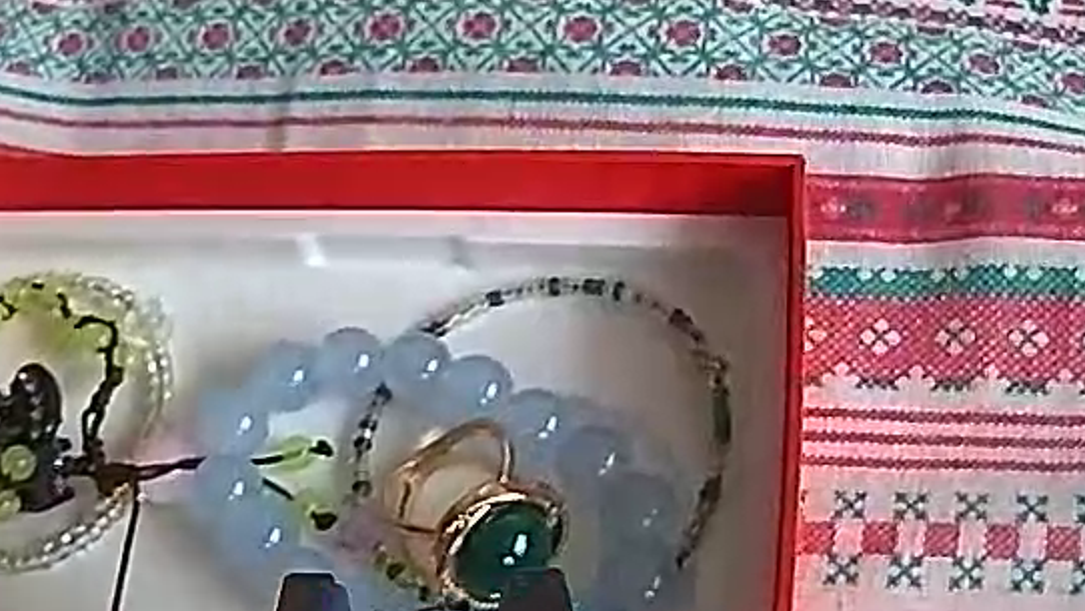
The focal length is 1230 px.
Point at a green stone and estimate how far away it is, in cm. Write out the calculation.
Pixel: (517, 533)
Endpoints: (453, 582), (551, 509)
Size in pixels = √((551 − 453)² + (582 − 509)²) = 122 px
Actual size ≈ 1.8 cm
Distance from the camera = focal length × actual size / size in pixels = 1230 × 1.8 / 122 = 18.1 cm
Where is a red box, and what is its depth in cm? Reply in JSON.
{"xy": [217, 181], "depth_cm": 22.3}
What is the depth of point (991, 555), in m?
0.200
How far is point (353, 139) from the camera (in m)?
0.274
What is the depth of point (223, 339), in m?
0.223
